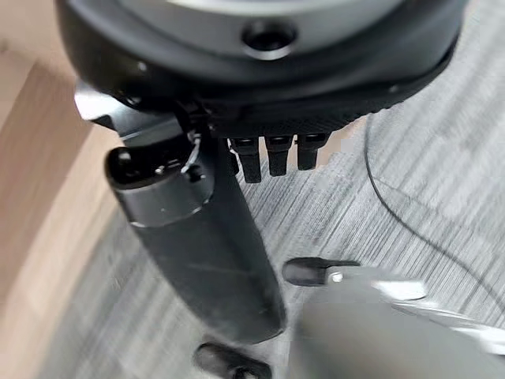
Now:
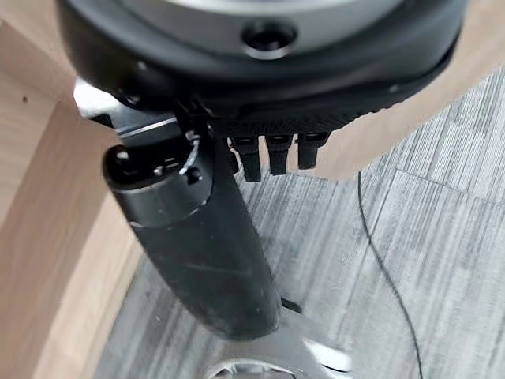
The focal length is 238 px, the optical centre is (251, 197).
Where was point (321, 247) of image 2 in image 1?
[277, 246]
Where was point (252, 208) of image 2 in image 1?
hidden
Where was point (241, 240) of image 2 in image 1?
on the gripper
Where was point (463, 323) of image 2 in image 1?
hidden
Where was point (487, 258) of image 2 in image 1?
[435, 286]
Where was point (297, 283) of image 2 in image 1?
hidden
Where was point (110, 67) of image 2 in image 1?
on the gripper
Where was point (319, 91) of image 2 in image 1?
on the gripper
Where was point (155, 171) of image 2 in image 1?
on the gripper
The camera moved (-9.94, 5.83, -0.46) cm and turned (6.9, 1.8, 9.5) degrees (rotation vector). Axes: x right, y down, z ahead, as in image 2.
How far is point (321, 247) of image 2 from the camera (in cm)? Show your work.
Match in image 1: (277, 246)
Lens distortion: small
Without the rotation = (277, 246) rotated by (-6.9, -1.8, -9.5) degrees = (281, 272)
Disparity in x = 281 - 321 = -40 px
Pixels from centre = 281 - 251 = 30 px
Depth = (focal length × move right - pixels from centre × move ahead) / disparity = (238 × (-9.94) - 30 × (-0.46)) / (-40) = (-2365.72 - (-13.8)) / (-40) = -2351.92 / (-40) = 58.8 cm
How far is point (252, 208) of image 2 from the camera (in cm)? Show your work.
Match in image 1: hidden, so can't triangulate
Depth by eye ≈ 61.0 cm
